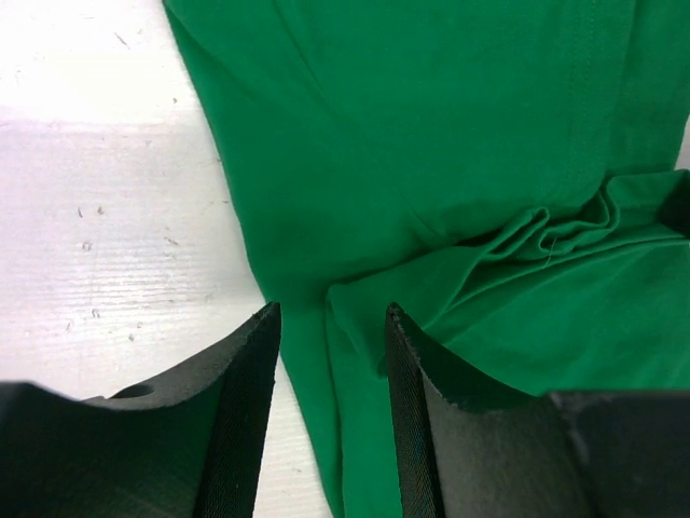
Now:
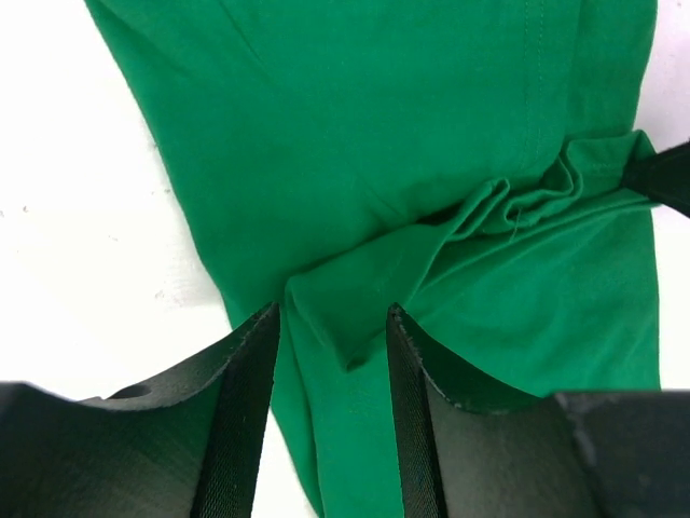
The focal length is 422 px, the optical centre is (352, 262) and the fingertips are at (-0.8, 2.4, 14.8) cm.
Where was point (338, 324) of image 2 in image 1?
[372, 334]
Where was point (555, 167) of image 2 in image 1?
[594, 201]
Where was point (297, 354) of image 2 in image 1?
[331, 363]
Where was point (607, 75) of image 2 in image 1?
[651, 113]
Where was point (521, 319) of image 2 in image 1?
[553, 348]
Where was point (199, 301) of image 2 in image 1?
[246, 305]
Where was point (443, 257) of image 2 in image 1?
[477, 277]
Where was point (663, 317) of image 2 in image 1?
out of view
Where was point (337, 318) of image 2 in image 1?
[372, 329]
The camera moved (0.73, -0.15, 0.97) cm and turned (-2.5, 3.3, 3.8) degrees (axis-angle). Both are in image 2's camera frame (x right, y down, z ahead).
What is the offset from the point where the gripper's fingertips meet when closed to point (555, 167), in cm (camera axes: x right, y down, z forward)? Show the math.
Same point in image 1: (594, 201)
Lens distortion: small
Corrected for the turn = (594, 201) rotated by (2.5, -3.3, -3.8) degrees = (559, 169)
Disparity in x = 559 − 555 = 4 px, too small to triangulate
Depth ≈ 19.4 cm
Right of the camera ≈ 9.5 cm
Down from the camera ≈ -4.4 cm
From the fingertips = (right, down, depth) − fingertips = (9.5, -4.4, 19.4) − (-0.8, 2.4, 14.8) = (10.3, -6.8, 4.6) cm
Between the fingers? no
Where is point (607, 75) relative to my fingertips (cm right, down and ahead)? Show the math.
Same point in image 1: (651, 113)
Lens distortion: small
Corrected for the turn = (651, 113) rotated by (2.5, -3.3, -3.8) degrees = (610, 80)
Disparity in y = 80 − 75 = 5 px, too small to triangulate
Depth ≈ 19.2 cm
Right of the camera ≈ 11.8 cm
Down from the camera ≈ -8.7 cm
From the fingertips = (right, down, depth) − fingertips = (11.8, -8.7, 19.2) − (-0.8, 2.4, 14.8) = (12.6, -11.1, 4.4) cm
Between the fingers? no
